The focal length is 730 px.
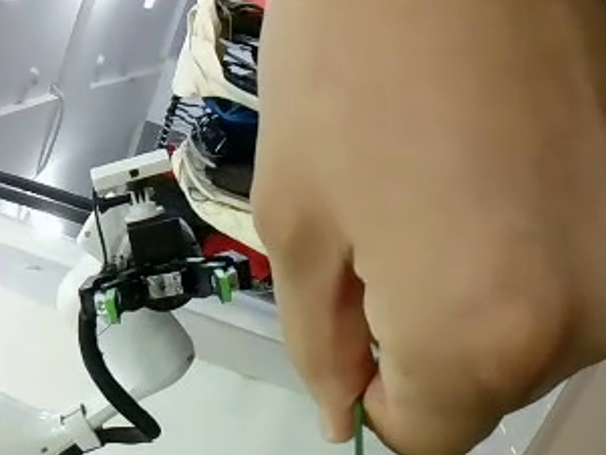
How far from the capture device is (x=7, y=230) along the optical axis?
2114mm

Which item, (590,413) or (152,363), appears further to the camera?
(152,363)

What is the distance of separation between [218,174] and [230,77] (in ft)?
0.819

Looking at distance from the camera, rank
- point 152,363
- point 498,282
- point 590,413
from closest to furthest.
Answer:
point 498,282, point 590,413, point 152,363

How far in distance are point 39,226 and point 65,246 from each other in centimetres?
13.8

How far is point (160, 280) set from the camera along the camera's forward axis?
63.4 centimetres

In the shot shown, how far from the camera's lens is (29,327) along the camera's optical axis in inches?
72.02

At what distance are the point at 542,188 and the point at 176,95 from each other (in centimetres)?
184.7

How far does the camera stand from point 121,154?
5.866 meters

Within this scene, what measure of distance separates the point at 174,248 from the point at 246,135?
1.183 metres

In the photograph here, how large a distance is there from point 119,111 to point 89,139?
25.53 inches

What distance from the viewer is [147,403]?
1.869 meters

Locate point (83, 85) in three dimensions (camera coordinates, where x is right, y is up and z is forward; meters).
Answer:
(-1.406, 0.933, 4.488)

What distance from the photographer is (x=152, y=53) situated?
583.8cm

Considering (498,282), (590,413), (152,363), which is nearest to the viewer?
(498,282)

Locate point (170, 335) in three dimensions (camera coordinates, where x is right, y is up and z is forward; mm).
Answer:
(-151, -119, 804)

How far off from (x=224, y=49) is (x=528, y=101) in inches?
66.12

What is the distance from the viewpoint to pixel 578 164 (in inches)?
5.34

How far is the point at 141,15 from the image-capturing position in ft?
16.901

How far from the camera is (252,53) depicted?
177.2cm

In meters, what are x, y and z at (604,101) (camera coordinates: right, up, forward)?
(0.060, 0.027, 0.137)

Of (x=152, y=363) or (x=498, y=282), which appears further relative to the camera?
(x=152, y=363)
